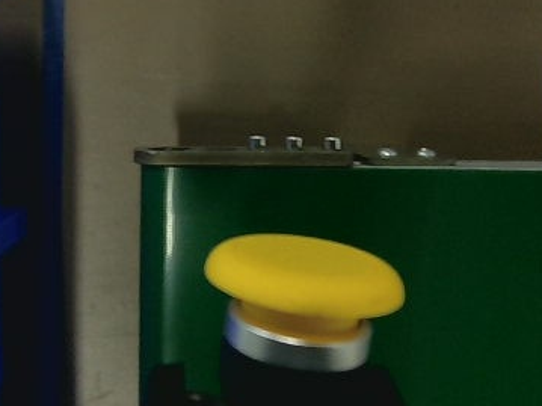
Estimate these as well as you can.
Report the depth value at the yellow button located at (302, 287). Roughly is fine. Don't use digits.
fourteen centimetres

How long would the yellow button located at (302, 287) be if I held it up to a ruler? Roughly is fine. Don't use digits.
four centimetres

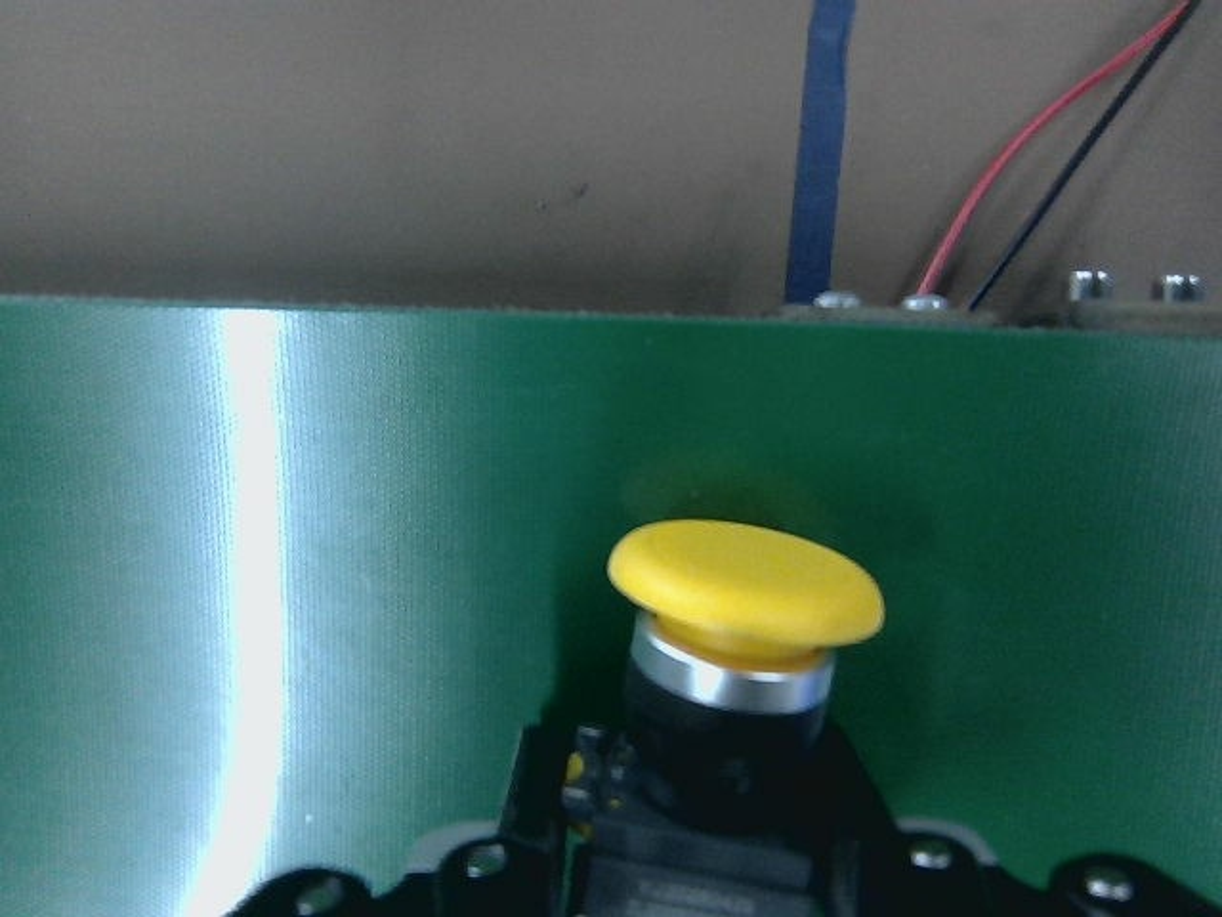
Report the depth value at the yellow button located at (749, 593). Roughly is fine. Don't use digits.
twelve centimetres

